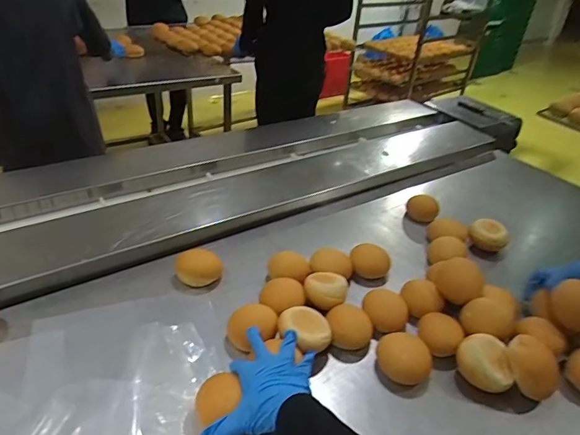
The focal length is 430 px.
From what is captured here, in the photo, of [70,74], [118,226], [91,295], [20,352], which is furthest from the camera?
[70,74]

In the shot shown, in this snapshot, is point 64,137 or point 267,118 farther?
point 267,118

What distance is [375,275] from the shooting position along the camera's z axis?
2.792 feet

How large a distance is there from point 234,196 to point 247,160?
4.27 inches

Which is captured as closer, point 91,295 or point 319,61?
point 91,295

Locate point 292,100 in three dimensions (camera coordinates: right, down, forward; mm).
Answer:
(11, -571, 2105)

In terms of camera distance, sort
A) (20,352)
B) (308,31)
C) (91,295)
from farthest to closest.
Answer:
(308,31) > (91,295) > (20,352)

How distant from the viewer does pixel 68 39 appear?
1349mm

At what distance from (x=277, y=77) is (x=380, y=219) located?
1189 millimetres

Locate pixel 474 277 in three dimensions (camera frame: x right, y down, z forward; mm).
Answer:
(325, 106, 759)

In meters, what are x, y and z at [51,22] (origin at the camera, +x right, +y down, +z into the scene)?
(-0.705, -0.575, 1.272)

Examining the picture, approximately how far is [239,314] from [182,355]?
0.111 meters

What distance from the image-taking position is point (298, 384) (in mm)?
550

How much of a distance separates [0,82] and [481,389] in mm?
1526

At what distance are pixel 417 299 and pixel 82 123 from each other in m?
1.258

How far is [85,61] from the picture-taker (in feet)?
6.378

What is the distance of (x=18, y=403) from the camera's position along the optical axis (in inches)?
22.52

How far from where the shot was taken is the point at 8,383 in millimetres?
595

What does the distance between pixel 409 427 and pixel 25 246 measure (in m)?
0.795

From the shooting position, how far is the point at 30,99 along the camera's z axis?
1361mm

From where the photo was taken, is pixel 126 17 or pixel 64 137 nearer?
pixel 64 137

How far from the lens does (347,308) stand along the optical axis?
736 mm

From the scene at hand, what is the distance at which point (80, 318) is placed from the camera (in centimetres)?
71.1
